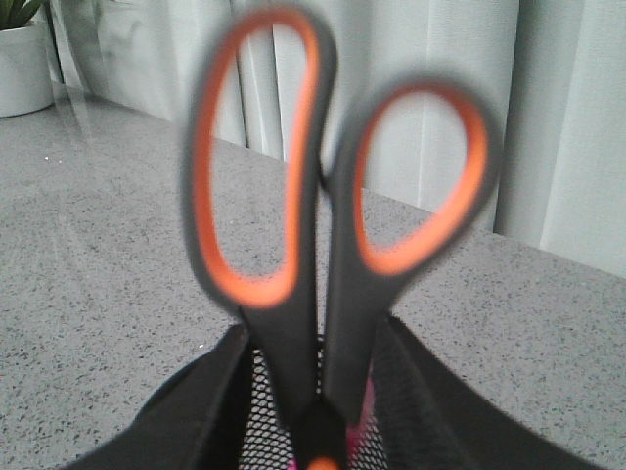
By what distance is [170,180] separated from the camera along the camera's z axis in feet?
1.788

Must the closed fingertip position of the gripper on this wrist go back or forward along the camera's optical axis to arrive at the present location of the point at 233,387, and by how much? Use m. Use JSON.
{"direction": "back", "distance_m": 0.027}

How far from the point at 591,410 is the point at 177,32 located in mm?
641

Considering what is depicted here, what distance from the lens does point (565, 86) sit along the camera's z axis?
1.178 ft

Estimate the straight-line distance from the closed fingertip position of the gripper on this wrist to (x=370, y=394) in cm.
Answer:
1.7

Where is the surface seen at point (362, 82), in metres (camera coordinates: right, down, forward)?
(0.048, -0.149, 0.505)

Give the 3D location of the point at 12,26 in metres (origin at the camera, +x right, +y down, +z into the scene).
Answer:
(-0.483, -0.313, 0.764)

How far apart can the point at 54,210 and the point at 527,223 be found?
451mm

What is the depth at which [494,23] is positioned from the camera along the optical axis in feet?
1.211

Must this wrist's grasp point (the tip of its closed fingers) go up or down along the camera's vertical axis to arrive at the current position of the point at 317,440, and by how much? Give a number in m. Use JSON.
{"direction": "down", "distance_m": 0.017}

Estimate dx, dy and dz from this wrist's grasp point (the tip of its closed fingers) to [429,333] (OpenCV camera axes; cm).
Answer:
(7.3, 3.9, 19.5)

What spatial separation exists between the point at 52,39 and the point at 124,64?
290 millimetres

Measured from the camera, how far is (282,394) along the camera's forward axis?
4.46 inches

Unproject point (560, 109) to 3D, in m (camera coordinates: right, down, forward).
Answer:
(0.185, -0.087, 0.366)

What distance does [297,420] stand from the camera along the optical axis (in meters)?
0.114

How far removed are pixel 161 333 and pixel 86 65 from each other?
72.9 cm

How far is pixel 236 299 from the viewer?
0.107 metres

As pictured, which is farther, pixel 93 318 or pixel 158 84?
pixel 158 84

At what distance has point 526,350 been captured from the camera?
298mm

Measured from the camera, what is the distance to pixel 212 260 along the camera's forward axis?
4.60 inches

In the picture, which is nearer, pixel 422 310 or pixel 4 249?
pixel 422 310

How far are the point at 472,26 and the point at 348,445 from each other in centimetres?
35.2

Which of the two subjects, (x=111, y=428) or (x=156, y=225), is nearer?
(x=111, y=428)

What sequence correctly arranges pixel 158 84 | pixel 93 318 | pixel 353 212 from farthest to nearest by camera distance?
pixel 158 84
pixel 93 318
pixel 353 212

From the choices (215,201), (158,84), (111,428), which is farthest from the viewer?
(158,84)

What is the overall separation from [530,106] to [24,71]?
2.509 feet

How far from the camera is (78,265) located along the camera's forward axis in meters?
0.389
